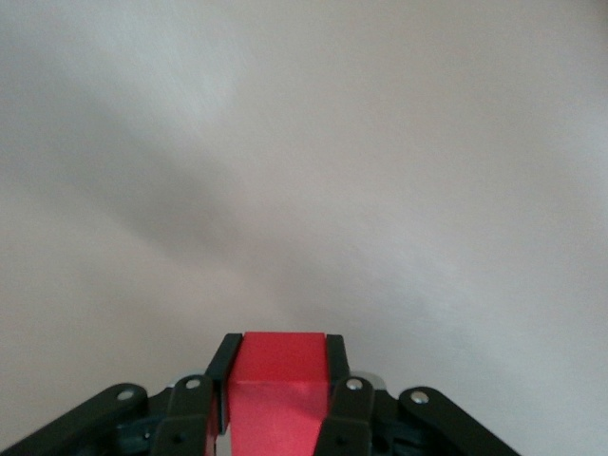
1. Estimate how far from the lens the red cube located at <277, 386> is. (Unit: meters)
0.12m.
2. The point at <421, 16> — depth? (Unit: meters)
0.25m.
3. camera to the point at <357, 172> distance pls
(Unit: meters)
0.27m.
4. Is it the case that the point at <163, 229> is closer to the camera than the point at <139, 434>?
No.
5. How far from the camera would you say the point at <453, 213> is? (Unit: meters)
0.28m.
6. Can you tell if the point at <349, 375> is closer to the camera than the point at <292, 174>?
Yes.
7. I want to know how far the point at <292, 174> is from the red cube located at <277, 386>. (Unit: meters)
0.17m.
8. Measure how far the point at <421, 16> and the point at <139, 434> are from each other. (Unit: meters)
0.28m.
